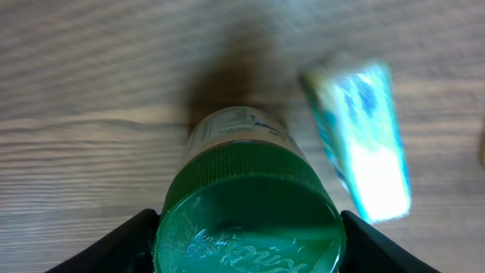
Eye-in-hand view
### How far is the green lid at (x=251, y=221) from me, looking through this camera? Give it in centimetres. No need to be exact. Return JSON.
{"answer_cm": 8}

### you need to point at the green lid at (x=251, y=221) - up or down in your camera picture? Return JSON.
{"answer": "up"}

